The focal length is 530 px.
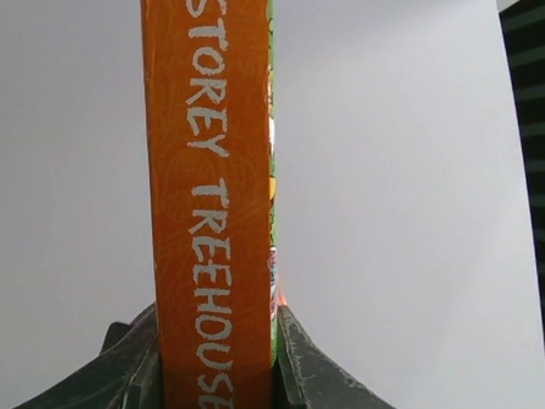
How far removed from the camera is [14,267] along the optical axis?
637mm

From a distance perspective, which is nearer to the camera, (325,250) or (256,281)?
(256,281)

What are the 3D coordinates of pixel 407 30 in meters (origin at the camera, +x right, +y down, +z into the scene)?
(0.187, -0.243, 0.750)

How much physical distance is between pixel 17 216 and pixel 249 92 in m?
0.631

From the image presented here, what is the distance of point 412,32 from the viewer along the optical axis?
0.752 meters

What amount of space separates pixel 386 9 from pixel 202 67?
2.347 ft

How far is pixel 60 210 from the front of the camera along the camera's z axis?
654mm

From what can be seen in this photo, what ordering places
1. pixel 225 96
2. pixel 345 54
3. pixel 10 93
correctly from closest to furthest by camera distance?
pixel 225 96, pixel 10 93, pixel 345 54

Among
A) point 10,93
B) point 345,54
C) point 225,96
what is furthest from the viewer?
point 345,54

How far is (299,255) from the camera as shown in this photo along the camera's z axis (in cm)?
70.7

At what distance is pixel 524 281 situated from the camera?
2.640 feet

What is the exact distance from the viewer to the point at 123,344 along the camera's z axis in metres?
0.104

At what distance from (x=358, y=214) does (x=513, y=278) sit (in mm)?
271

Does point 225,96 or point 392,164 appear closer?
point 225,96

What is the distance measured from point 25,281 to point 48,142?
174 mm

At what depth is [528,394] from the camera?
2.651ft

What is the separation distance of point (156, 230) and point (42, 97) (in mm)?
630

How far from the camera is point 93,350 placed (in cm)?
66.3

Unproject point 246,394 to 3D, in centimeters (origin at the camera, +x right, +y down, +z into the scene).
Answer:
(-0.5, 3.7, 10.0)

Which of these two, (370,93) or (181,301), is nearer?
(181,301)

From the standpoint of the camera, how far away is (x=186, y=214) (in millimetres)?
95

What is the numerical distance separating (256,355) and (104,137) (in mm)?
621

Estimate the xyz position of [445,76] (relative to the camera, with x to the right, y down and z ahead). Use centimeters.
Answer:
(24.5, -18.2, 76.7)
